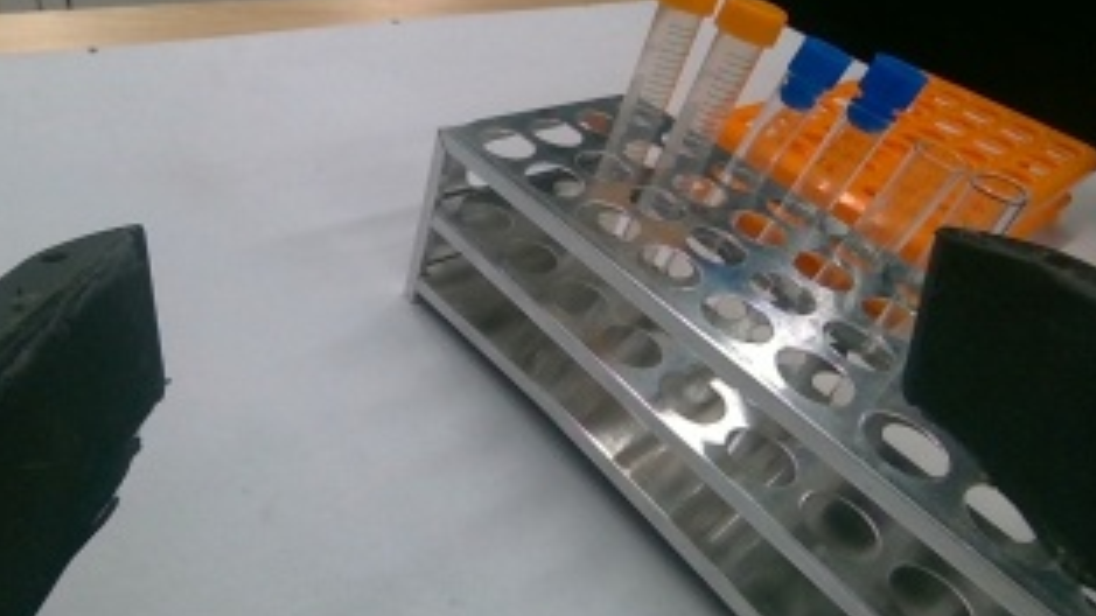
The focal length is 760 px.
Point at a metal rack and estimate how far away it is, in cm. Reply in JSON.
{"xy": [705, 351], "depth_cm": 18.7}
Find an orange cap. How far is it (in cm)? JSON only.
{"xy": [754, 19], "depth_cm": 24.3}
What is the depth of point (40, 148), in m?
0.32
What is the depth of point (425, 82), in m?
0.46
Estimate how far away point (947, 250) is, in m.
0.09
